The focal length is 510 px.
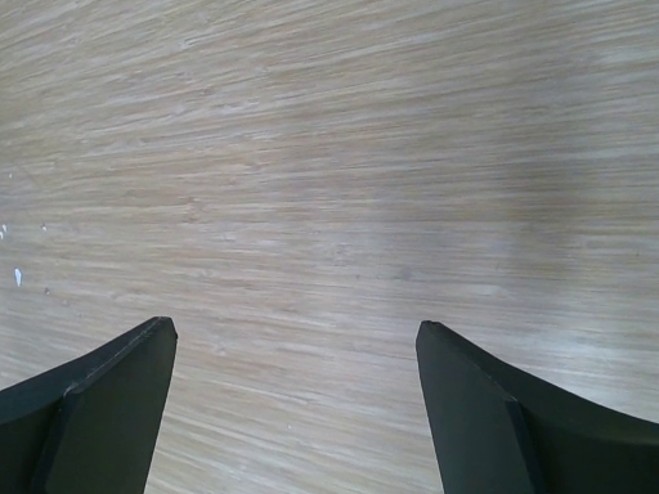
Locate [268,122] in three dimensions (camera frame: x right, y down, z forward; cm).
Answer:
(-3.3, -6.6, 27.0)

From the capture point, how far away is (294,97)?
0.260 metres

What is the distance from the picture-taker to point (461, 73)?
0.712 ft

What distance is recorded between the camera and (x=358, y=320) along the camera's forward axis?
26.2 cm

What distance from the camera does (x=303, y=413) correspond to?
29.1 centimetres

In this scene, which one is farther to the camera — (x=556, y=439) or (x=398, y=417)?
(x=398, y=417)

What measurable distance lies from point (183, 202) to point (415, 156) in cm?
15.3

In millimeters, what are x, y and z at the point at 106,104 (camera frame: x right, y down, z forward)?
(-150, -96, 334)

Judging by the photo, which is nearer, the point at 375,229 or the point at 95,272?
the point at 375,229

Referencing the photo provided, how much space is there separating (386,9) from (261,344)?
0.189 meters

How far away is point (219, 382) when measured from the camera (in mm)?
322

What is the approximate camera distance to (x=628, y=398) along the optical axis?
0.668 ft

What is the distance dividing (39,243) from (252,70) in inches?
10.22

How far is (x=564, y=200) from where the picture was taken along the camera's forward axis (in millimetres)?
204

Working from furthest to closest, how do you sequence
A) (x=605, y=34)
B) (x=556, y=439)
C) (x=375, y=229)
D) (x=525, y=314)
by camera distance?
1. (x=375, y=229)
2. (x=525, y=314)
3. (x=605, y=34)
4. (x=556, y=439)

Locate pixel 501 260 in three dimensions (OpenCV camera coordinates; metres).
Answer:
(0.074, 0.006, 0.220)

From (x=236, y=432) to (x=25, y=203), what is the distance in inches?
10.36

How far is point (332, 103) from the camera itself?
0.249m

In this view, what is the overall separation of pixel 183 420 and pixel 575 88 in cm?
30.7

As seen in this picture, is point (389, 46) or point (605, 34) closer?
point (605, 34)

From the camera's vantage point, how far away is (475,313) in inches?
9.05

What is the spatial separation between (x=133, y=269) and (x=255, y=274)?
4.37 inches

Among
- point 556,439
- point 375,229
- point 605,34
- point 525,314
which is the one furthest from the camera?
point 375,229
